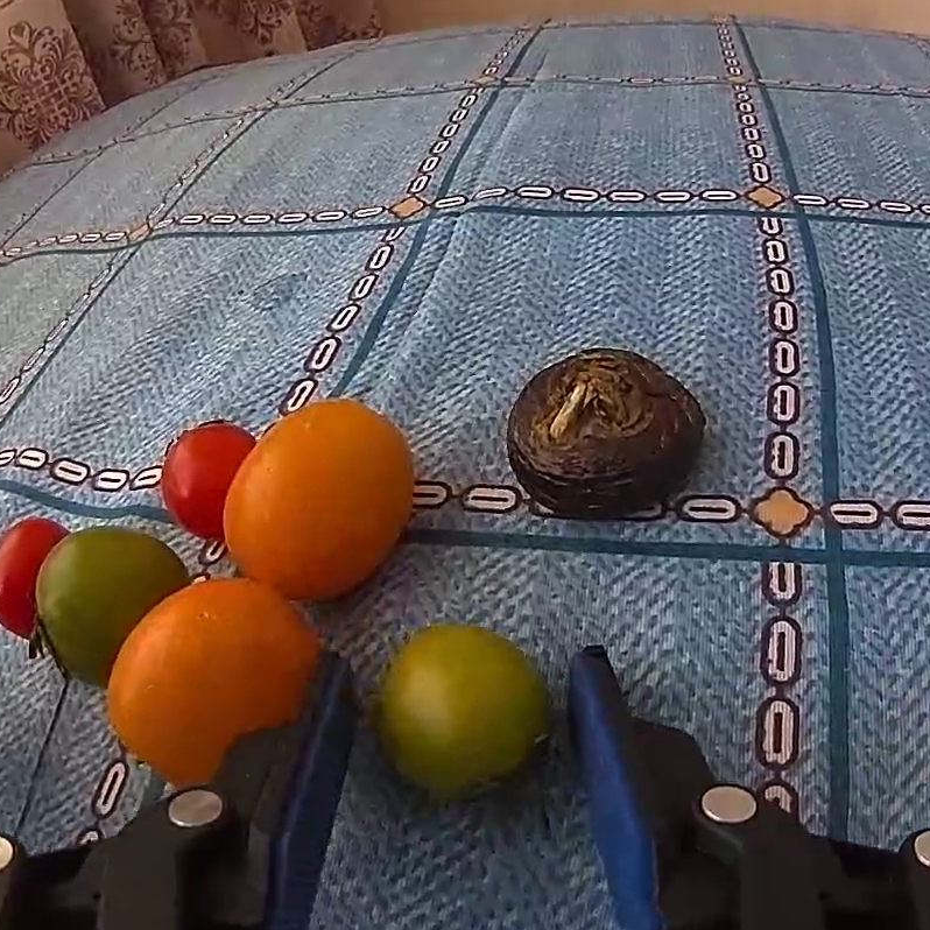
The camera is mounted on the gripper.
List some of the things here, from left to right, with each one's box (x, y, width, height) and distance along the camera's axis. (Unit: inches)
- green citrus fruit: [35, 527, 154, 161], 5.0 in
- orange fruit: [106, 578, 213, 206], 4.4 in
- red cherry tomato: [161, 422, 94, 118], 6.1 in
- orange fruit: [224, 399, 190, 201], 5.3 in
- green citrus fruit: [376, 622, 174, 177], 4.2 in
- dried brown mushroom: [508, 348, 197, 171], 5.4 in

